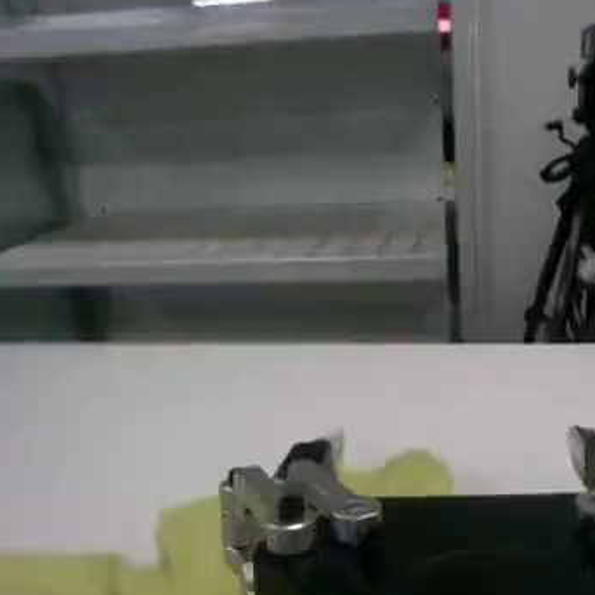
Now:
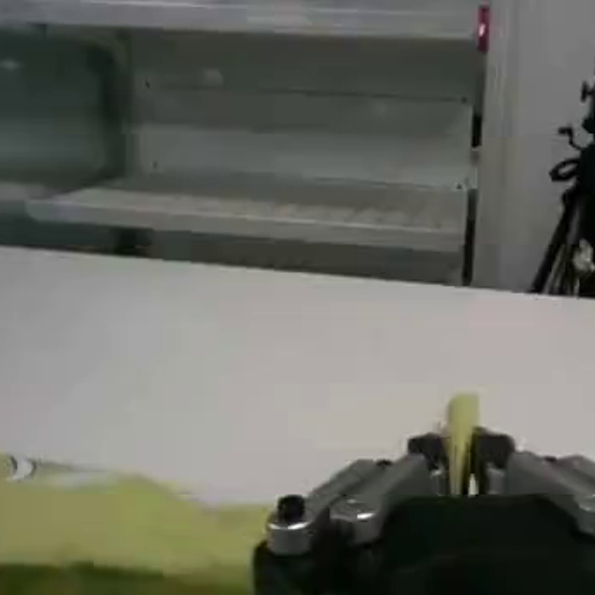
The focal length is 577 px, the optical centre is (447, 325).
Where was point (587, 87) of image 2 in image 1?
[573, 73]
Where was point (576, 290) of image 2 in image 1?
[584, 305]
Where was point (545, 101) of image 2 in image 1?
[525, 97]
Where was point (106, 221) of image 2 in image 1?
[42, 280]
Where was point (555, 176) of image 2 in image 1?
[547, 177]
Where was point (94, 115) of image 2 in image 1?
[28, 161]
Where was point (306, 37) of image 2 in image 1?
[253, 51]
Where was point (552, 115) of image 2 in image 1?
[534, 111]
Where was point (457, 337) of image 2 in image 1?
[437, 428]
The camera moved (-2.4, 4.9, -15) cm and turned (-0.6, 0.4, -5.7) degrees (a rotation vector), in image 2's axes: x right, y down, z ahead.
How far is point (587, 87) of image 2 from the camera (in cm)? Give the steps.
Same point in image 1: (573, 73)
Lens distortion: small
Without the rotation = (573, 73) rotated by (0.6, -0.4, 5.7) degrees = (594, 80)
Parallax in x = 594 - 587 = 7 px, too small to triangulate
Depth by eye ≈ 111.2 cm
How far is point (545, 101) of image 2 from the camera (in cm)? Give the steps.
Same point in image 1: (525, 97)
Lens distortion: small
Without the rotation = (525, 97) rotated by (0.6, -0.4, 5.7) degrees = (544, 99)
Parallax in y = 99 - 101 = -2 px, too small to triangulate
Depth by eye ≈ 141.7 cm
